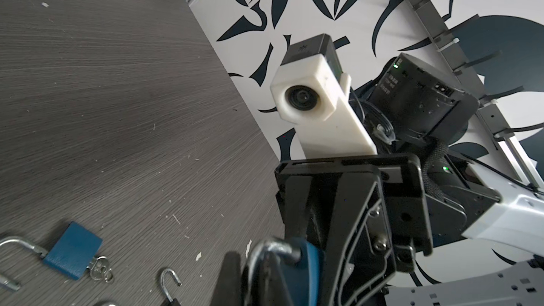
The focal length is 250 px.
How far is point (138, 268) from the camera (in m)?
0.28
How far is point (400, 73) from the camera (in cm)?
20.9
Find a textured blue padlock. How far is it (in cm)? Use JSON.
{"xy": [74, 251], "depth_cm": 23.4}
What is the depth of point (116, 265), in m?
0.27
